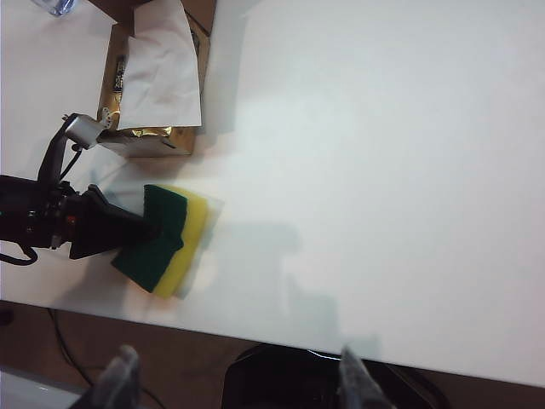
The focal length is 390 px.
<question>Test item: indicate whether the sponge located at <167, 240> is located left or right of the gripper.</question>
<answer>left</answer>
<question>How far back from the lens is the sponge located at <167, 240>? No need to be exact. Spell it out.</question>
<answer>thirty-eight centimetres</answer>
